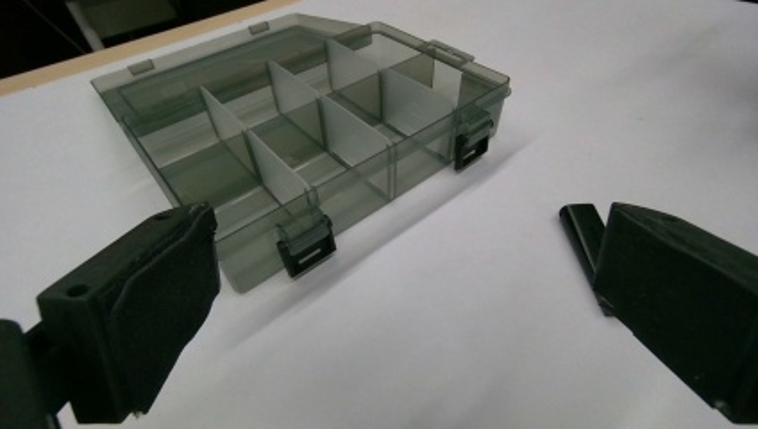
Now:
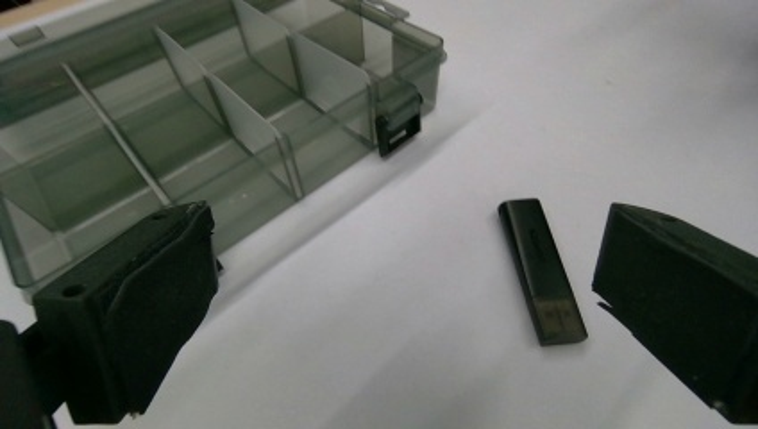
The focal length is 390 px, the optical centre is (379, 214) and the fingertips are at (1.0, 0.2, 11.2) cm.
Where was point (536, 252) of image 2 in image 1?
[596, 244]
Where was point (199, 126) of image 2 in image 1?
[295, 141]
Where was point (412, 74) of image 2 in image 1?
[483, 104]
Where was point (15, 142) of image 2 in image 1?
[148, 147]
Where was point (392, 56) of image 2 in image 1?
[459, 92]
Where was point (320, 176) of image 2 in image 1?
[406, 183]
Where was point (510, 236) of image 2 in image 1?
[572, 233]
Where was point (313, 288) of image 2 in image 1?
[411, 268]
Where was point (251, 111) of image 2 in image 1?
[361, 124]
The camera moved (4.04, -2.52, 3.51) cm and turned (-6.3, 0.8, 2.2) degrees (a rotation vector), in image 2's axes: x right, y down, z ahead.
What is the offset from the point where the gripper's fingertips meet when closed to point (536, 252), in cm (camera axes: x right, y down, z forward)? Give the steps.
Match in image 1: (596, 244)
Lens distortion: small
Without the rotation = (596, 244) rotated by (6.3, -0.8, -2.2) degrees = (589, 193)
Parallax in y = 193 − 252 = -59 px
Pixels from centre = 193 − 214 = -21 px
Depth = (focal length × move down − pixels from centre × move ahead) / parallax = (390 × (-2.52) − (-21) × 3.51) / (-59) = (-982.8 − (-73.71)) / (-59) = -909.09 / (-59) = 15.4 cm
Right of the camera = (x − centre x) × depth / focal length = (536 − 379) × 15.4 / 390 = 6.2 cm
Down from the camera = (y − centre y) × depth / focal length = (252 − 214) × 15.4 / 390 = 1.5 cm
From the fingertips = (right, down, depth) − fingertips = (6.2, 1.5, 15.4) − (1.0, 0.2, 11.2) = (5.2, 1.3, 4.2) cm
Would the fingertips close on that exact spot? no
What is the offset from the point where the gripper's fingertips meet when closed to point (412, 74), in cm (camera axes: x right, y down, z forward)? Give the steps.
Match in image 1: (483, 104)
Lens distortion: small
Without the rotation = (483, 104) rotated by (6.3, -0.8, -2.2) degrees = (476, 53)
Parallax in x = 476 − 412 = 64 px
Pixels from centre = 476 − 379 = 97 px
Depth = (focal length × move right − pixels from centre × move ahead) / parallax = (390 × 4.04 − 97 × 3.51) / 64 = (1575.6 − 340.47) / 64 = 1235.13 / 64 = 19.3 cm
Right of the camera = (x − centre x) × depth / focal length = (412 − 379) × 19.3 / 390 = 1.6 cm
Down from the camera = (y − centre y) × depth / focal length = (74 − 214) × 19.3 / 390 = -6.9 cm
From the fingertips = (right, down, depth) − fingertips = (1.6, -6.9, 19.3) − (1.0, 0.2, 11.2) = (0.6, -7.1, 8.1) cm
Would the fingertips close on that exact spot? no
